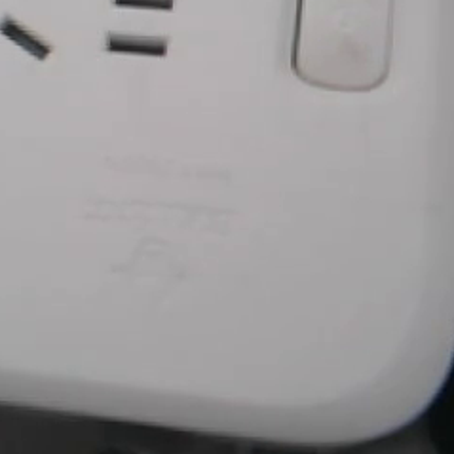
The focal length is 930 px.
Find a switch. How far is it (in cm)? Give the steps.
Position in the image: (340, 54)
Edges: (299, 20), (390, 28)
Apparent size = sqrt((390 - 299)^2 + (28 - 20)^2) = 91 px
True size: about 1.0 cm
Depth = focal length * true size / apparent size = 930 * 1.0 / 91 = 10.2 cm
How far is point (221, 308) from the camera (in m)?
0.096
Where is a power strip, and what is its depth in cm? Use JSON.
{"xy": [171, 204], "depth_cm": 9.9}
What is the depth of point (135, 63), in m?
0.105
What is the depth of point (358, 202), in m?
0.099
